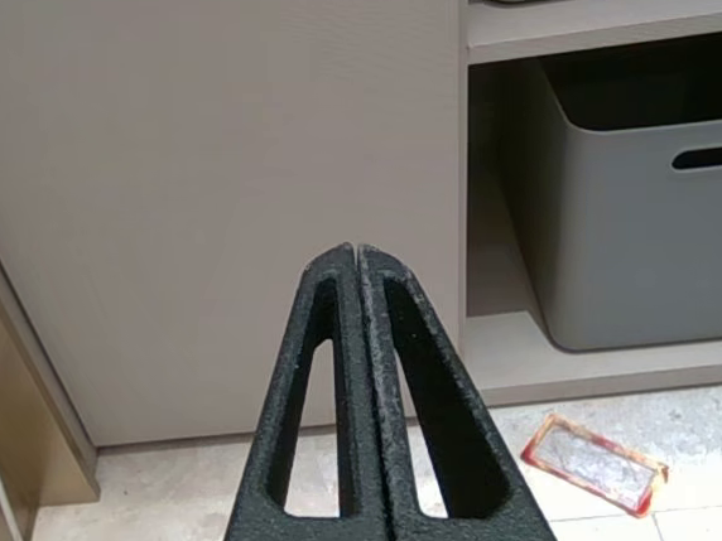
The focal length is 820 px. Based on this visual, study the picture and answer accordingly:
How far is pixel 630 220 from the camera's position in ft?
2.515

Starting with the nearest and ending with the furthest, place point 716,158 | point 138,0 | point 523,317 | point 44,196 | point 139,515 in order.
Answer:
point 138,0, point 44,196, point 716,158, point 139,515, point 523,317

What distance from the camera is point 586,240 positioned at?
782 mm

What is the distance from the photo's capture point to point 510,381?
88.1cm

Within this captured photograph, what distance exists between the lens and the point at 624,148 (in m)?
0.711

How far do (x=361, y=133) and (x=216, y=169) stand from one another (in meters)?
0.117

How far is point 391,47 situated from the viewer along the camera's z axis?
593mm

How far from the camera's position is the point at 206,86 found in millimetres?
597

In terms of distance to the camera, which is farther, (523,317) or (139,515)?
(523,317)

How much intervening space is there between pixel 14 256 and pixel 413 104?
1.177 ft

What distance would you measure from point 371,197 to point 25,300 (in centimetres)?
32.5

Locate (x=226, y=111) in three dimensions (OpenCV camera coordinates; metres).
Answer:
(-0.103, -0.119, 0.612)

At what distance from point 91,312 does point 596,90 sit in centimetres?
63.1

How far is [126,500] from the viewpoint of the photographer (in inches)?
33.10

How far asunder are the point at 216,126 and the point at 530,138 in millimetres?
346

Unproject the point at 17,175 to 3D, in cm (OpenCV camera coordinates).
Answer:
(-27.3, -7.5, 62.7)

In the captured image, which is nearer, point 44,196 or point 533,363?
point 44,196

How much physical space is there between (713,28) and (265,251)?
0.383 m

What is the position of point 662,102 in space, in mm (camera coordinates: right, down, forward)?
(345, -194, 996)

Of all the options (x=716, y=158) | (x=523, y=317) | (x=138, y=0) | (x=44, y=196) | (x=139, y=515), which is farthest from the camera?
(x=523, y=317)

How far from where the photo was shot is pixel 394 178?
2.192ft

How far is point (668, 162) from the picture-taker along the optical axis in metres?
0.723

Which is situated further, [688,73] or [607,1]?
[688,73]
